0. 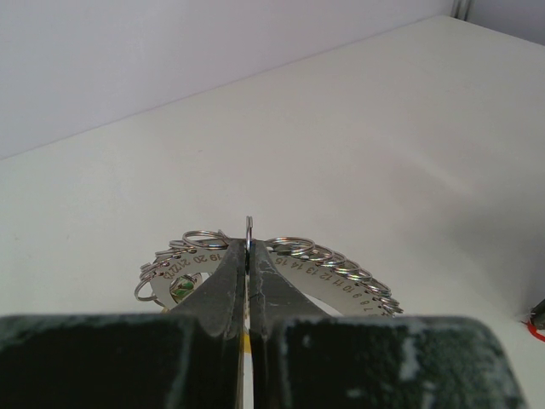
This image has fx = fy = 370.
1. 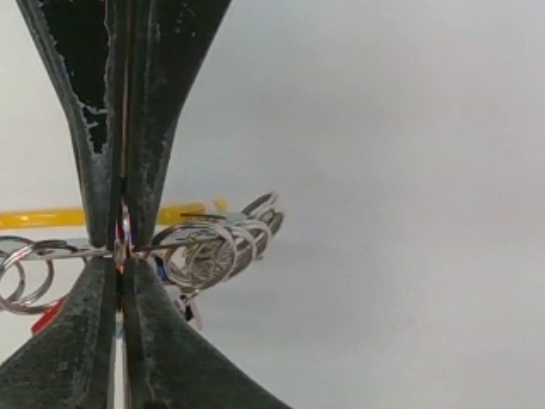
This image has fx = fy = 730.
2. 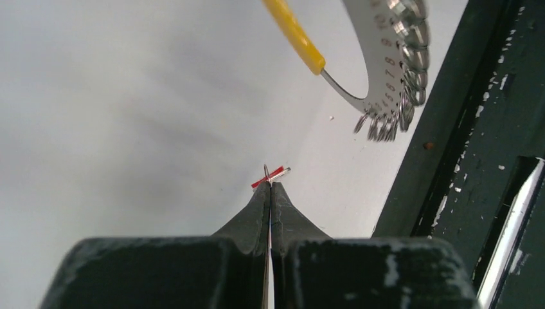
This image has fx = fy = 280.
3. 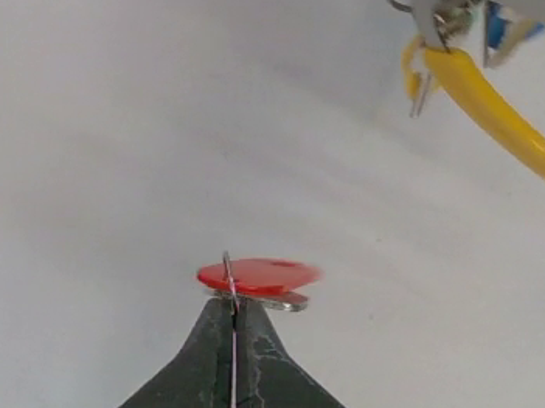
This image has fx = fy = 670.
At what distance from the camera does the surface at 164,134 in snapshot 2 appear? Around 0.266m.
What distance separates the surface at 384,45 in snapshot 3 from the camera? Around 0.342m.
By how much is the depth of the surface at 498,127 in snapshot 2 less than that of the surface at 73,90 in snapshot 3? 0.176m.
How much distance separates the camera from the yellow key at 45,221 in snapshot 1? Around 0.311m.
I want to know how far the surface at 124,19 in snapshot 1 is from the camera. Around 0.117m.
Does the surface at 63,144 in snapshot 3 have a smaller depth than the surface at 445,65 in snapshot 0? Yep.
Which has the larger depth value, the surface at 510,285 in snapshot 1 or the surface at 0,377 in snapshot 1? The surface at 510,285 in snapshot 1.
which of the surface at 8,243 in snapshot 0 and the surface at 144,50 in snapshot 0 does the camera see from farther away The surface at 144,50 in snapshot 0.
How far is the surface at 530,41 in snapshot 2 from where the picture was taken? Around 0.229m.
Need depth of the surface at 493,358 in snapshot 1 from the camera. Around 0.422m.
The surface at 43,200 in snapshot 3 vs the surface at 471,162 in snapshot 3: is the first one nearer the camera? Nope.
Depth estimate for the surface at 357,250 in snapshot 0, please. Around 0.395m.
